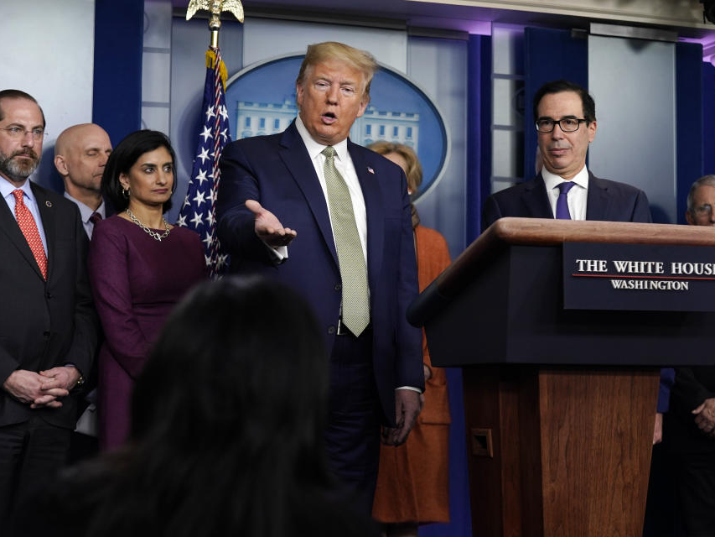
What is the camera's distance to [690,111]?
17.8 ft

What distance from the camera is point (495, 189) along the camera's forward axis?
5119 millimetres

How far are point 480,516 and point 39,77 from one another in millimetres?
3452

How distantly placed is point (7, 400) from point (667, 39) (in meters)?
4.08

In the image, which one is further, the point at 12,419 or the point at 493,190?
the point at 493,190

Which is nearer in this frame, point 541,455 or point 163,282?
point 541,455

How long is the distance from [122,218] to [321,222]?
3.38 ft

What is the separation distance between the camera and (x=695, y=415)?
4.08 m

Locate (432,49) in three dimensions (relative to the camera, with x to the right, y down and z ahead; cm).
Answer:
(41, -122, 532)

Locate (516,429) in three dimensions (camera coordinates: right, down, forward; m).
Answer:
(0.30, 0.30, 1.82)

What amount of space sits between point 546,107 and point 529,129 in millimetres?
2087

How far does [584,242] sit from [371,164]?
3.95ft

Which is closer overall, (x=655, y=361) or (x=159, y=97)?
(x=655, y=361)

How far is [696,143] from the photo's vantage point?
5.40m

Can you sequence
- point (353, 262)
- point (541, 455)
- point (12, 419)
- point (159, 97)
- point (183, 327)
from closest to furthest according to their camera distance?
point (183, 327), point (541, 455), point (353, 262), point (12, 419), point (159, 97)

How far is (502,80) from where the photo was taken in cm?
523

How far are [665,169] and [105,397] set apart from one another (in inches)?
137

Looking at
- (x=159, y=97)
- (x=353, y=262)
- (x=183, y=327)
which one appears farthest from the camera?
(x=159, y=97)

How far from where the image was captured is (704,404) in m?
4.02

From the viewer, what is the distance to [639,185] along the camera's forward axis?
5270mm

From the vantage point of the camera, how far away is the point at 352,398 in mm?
2549

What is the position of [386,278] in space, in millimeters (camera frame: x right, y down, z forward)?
(80, 29, 2626)

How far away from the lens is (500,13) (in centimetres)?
514
